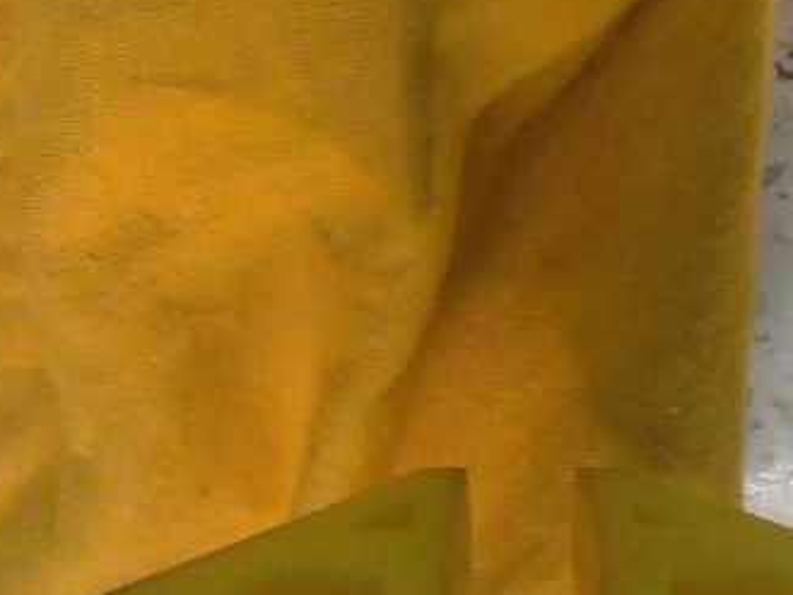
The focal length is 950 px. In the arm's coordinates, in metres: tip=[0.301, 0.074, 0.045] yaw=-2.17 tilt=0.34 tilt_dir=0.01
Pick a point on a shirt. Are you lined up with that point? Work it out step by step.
Shirt: pixel (215, 61)
Where the gripper would land: (555, 423)
Gap right in the image ≈ -0.039 m
Gap up in the image ≈ 0.043 m
Image right, in the arm's axes = (cos(yaw), sin(yaw)) = (cos(-2.17), sin(-2.17)) = (-0.564, -0.826)
Image up, in the arm's axes = (-sin(yaw), cos(yaw)) = (0.826, -0.564)
Move = gap right * image right + gap up * image up = -0.039 * (-0.564, -0.826) + 0.043 * (0.826, -0.564) = (0.058, 0.008) m
Target = tip + move = (0.301, 0.074) + (0.058, 0.008) = (0.359, 0.082) m
Length of the move = sqrt(0.058^2 + 0.008^2) = 0.059 m
Lined up (within 0.02 m)? 0.059 >= 0.02, so no
